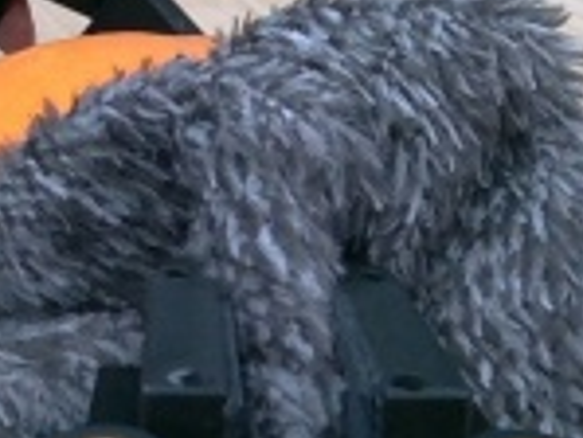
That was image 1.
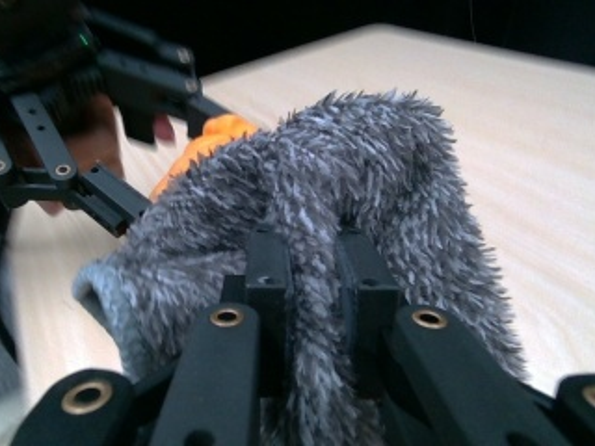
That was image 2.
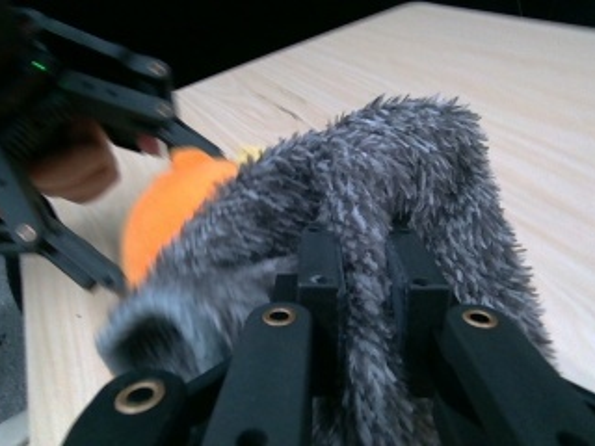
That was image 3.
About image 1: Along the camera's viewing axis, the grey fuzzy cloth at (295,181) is 9 cm out.
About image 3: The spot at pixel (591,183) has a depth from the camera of 26 cm.
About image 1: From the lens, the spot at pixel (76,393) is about 9 cm away.
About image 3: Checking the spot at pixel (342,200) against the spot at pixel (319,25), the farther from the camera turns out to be the spot at pixel (319,25).
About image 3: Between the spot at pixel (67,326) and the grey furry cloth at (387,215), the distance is 24 cm.
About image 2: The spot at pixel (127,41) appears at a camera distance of 19 cm.
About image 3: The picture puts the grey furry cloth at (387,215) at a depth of 9 cm.
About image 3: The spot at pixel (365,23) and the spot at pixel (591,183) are 45 cm apart.
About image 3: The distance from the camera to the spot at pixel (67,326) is 25 cm.
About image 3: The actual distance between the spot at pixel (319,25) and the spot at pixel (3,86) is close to 71 cm.
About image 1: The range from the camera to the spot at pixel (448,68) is 9 cm.
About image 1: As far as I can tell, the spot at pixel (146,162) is 8 cm from the camera.
